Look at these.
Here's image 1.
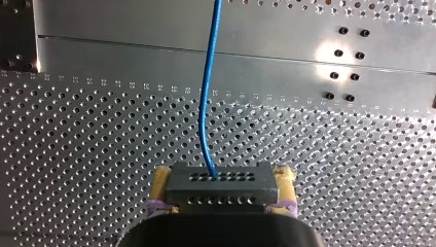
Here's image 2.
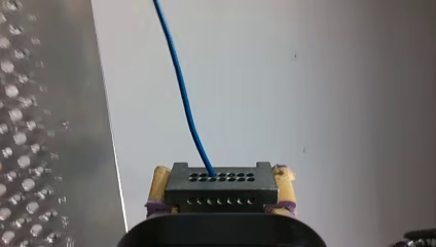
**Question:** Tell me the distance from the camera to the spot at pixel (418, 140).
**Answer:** 1678 millimeters

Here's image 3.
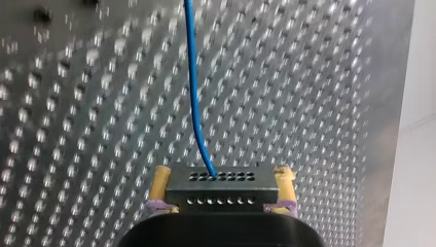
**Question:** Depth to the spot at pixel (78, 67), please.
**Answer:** 201 millimeters

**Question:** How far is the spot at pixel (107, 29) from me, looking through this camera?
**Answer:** 193 millimeters

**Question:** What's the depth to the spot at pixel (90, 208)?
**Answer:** 265 millimeters

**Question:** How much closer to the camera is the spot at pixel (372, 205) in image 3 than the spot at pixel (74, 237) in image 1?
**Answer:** 66 millimeters

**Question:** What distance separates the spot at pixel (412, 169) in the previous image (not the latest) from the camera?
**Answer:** 1655 millimeters

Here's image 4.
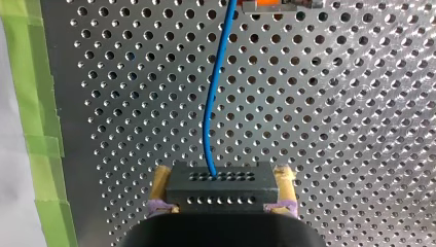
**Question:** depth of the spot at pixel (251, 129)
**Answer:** 328 millimeters

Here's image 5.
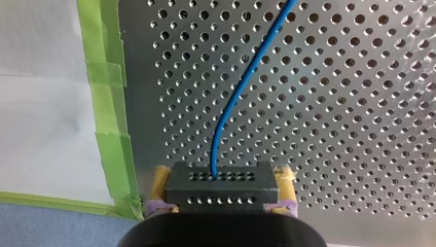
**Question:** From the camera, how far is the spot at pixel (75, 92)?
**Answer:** 352 millimeters

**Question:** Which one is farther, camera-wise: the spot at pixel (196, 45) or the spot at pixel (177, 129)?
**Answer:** the spot at pixel (177, 129)

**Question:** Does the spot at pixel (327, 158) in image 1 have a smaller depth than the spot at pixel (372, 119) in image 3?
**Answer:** no

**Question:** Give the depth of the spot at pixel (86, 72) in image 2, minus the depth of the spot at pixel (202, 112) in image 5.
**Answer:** -65 millimeters

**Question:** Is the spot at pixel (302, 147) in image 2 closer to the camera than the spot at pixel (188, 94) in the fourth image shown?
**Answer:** no

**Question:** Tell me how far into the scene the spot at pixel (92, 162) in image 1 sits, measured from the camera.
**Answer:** 449 millimeters

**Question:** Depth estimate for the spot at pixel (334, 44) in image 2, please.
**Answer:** 1375 millimeters

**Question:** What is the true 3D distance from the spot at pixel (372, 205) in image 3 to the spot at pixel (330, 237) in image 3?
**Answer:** 70 millimeters

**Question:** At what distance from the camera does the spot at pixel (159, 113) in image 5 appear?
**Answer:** 354 millimeters

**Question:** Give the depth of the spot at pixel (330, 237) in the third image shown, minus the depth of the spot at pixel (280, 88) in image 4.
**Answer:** 112 millimeters

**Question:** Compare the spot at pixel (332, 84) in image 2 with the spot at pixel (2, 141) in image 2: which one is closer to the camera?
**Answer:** the spot at pixel (2, 141) in image 2

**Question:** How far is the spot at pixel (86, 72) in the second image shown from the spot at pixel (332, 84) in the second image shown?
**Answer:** 1261 millimeters

